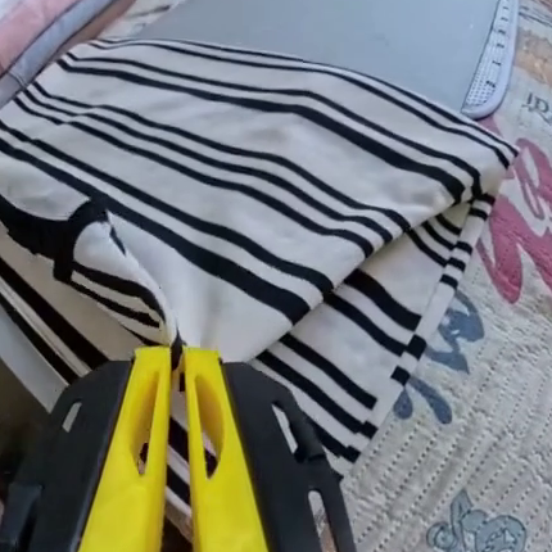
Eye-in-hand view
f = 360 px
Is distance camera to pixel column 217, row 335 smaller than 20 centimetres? no
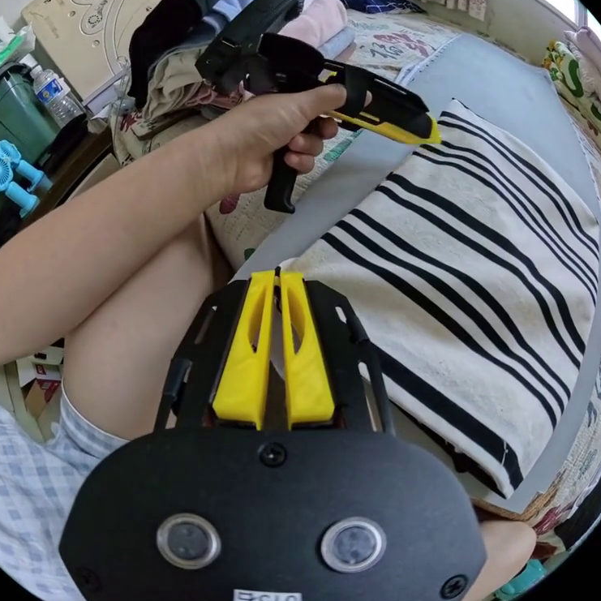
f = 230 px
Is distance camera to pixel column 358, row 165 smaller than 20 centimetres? no
